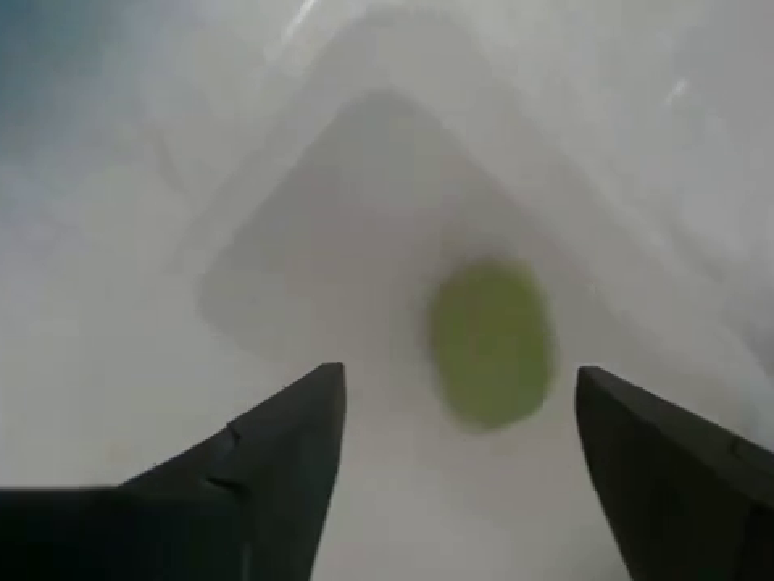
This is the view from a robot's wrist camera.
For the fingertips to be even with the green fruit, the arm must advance 92 millimetres.
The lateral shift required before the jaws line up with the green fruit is 16 millimetres right.
